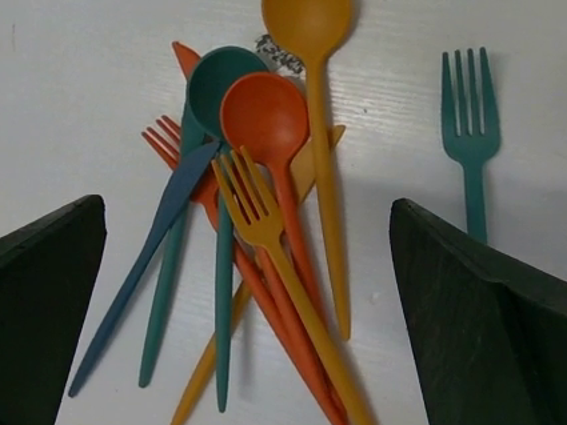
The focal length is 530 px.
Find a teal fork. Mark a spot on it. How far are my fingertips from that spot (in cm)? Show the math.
Where the fingertips would meet: pixel (244, 210), depth ≈ 14.9 cm
Teal fork: pixel (468, 103), depth ≈ 22.0 cm
Forward = object depth - fingertip depth = 22.0 - 14.9 = 7.1 cm
Right of the fingertips ≈ 9.2 cm
Down from the fingertips ≈ -3.6 cm
Straight-line distance = √(forward² + right² + down²) = √(7.1² + 9.2² + (-3.6)²) = 12.2 cm
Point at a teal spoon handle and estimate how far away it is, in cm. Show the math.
Position in the image: (224, 223)
Edges: (220, 410), (226, 208)
Size in pixels = √((226 - 220)² + (410 - 208)²) = 202 px
Actual size ≈ 10.0 cm
Depth = focal length · actual size / size in pixels = 530 · 10.0 / 202 = 26.2 cm
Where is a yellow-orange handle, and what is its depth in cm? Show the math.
Position in the image: (316, 105)
Edges: (312, 65), (345, 339)
Size in pixels = √((345 - 312)² + (339 - 65)²) = 276 px
Actual size ≈ 12.9 cm
Depth = focal length · actual size / size in pixels = 530 · 12.9 / 276 = 24.8 cm
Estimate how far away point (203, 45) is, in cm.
26.8
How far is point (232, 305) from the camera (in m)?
0.263
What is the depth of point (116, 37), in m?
0.287
